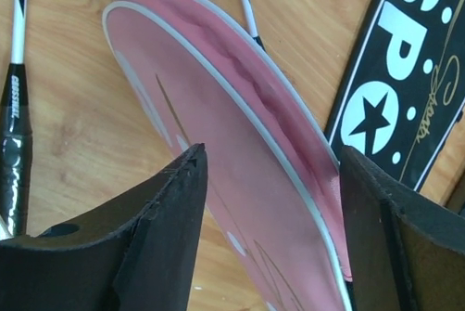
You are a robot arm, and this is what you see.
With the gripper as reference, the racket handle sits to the left.
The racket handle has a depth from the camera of 0.27m.
